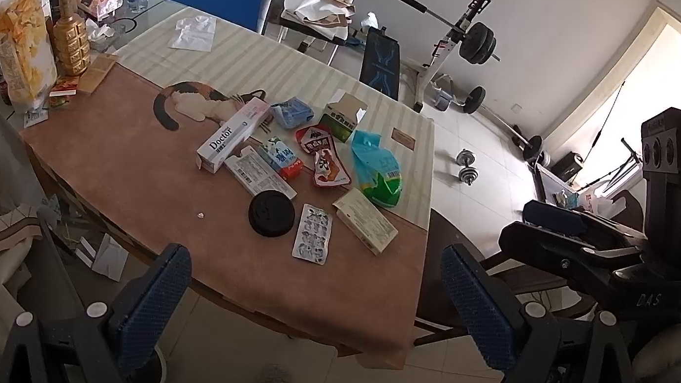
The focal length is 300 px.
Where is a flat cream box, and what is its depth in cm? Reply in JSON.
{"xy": [365, 220], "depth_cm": 57.6}
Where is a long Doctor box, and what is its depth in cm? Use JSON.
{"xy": [234, 134], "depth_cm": 58.2}
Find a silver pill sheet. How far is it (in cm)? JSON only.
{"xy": [312, 234], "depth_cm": 54.0}
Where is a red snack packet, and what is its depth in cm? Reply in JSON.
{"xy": [325, 155], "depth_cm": 65.1}
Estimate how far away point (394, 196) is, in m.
0.625
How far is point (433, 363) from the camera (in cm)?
114.2
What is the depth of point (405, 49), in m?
2.780
